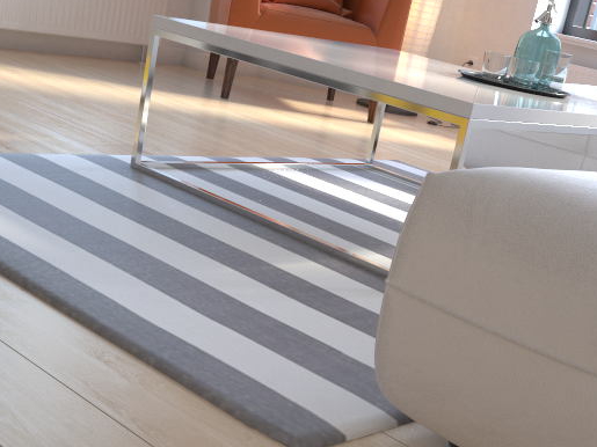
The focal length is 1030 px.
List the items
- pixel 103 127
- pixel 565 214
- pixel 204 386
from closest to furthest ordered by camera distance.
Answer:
pixel 565 214, pixel 204 386, pixel 103 127

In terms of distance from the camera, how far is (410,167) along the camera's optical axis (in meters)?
4.02

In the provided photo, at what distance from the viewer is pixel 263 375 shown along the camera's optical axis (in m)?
1.64

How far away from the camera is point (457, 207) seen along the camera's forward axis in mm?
1415

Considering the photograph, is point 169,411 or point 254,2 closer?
point 169,411

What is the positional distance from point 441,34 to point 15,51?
98.4 inches

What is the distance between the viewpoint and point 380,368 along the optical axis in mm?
1514

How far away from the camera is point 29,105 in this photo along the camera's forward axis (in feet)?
12.2

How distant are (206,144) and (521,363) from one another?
8.10 feet

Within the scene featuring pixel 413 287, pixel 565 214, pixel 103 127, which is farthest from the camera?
pixel 103 127

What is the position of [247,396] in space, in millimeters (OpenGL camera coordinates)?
(-77, -263, -1547)

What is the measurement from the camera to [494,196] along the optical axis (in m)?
1.40

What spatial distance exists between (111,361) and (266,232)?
39.3 inches

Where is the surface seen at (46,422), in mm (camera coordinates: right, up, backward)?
(-338, -267, -1364)

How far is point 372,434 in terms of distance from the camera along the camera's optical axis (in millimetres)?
1532

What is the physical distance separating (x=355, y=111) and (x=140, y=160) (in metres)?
2.59

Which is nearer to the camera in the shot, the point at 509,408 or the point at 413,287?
the point at 509,408

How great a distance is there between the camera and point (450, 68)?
3236 millimetres

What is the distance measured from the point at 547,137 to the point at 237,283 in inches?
76.4

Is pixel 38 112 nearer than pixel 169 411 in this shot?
No

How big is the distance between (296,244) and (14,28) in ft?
10.1

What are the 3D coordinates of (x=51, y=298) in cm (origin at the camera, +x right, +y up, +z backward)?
(-44, -13, -181)

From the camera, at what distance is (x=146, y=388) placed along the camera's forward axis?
1.53m
